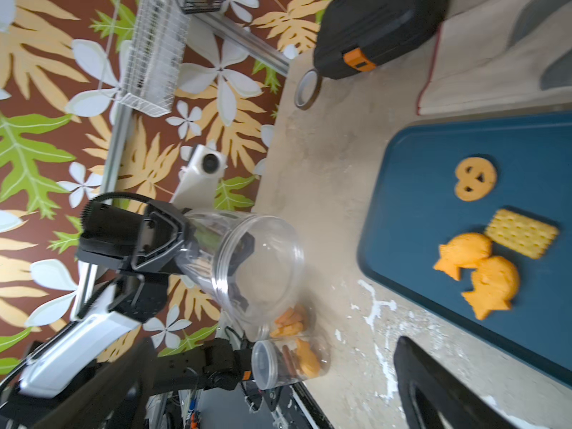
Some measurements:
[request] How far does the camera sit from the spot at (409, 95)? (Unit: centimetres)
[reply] 39.3
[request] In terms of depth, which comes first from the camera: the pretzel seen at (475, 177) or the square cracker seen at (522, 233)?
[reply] square cracker
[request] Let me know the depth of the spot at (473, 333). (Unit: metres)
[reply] 0.265
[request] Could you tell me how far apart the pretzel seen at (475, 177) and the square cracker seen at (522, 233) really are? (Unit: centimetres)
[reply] 7.2
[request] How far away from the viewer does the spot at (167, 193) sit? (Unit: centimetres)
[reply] 68.7
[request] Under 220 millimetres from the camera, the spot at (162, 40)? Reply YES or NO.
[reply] NO.
